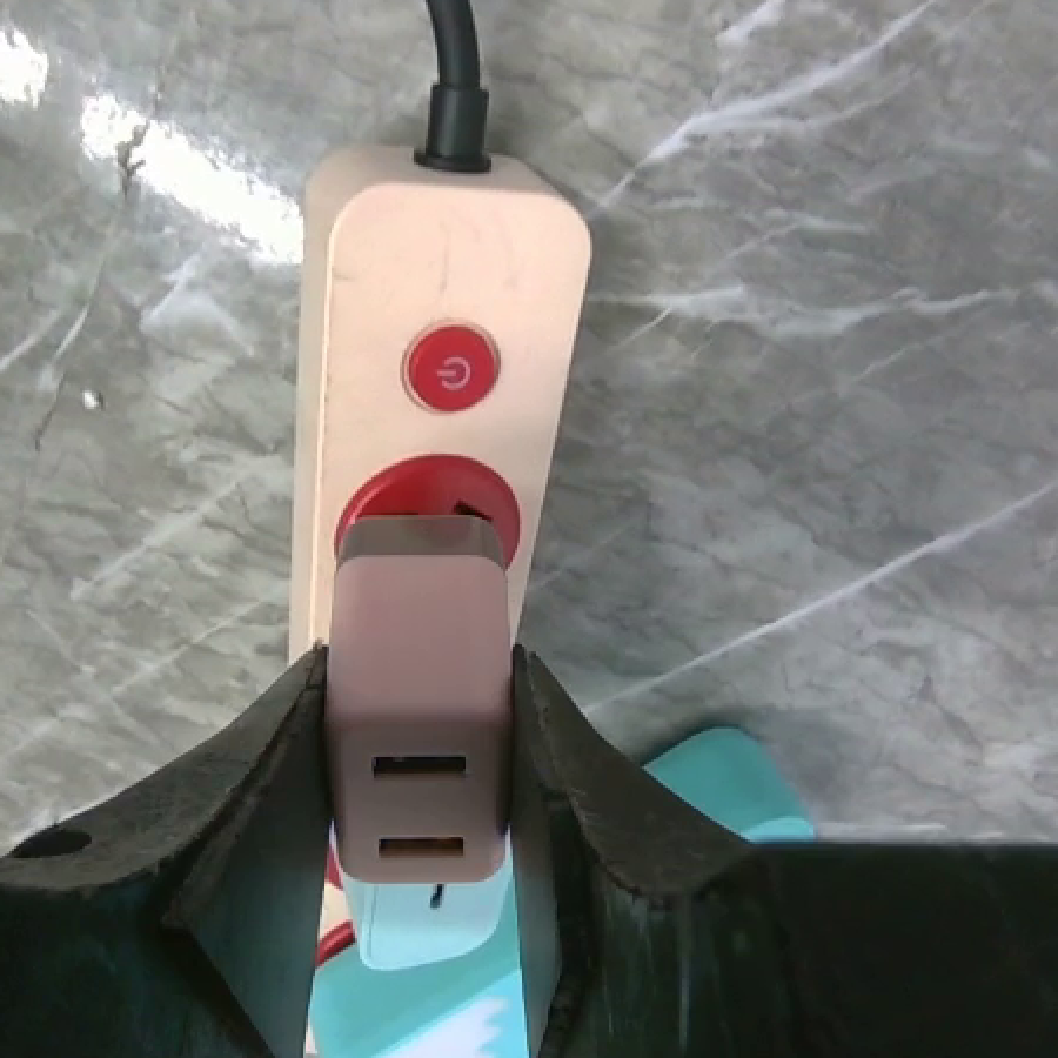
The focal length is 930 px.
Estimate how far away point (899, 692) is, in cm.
22.8
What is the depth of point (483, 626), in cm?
13.2
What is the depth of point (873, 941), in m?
0.032
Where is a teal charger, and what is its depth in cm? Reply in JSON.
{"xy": [424, 1042], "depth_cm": 21.1}
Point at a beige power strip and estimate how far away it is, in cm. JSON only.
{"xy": [440, 278], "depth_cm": 15.2}
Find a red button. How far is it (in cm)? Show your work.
Position in the image: (450, 363)
Endpoints: (407, 367), (497, 367)
Apparent size = 497 - 407 = 90 px
True size ~ 1.6 cm
Distance from the camera = focal length * true size / apparent size = 930 * 1.6 / 90 = 16.5 cm
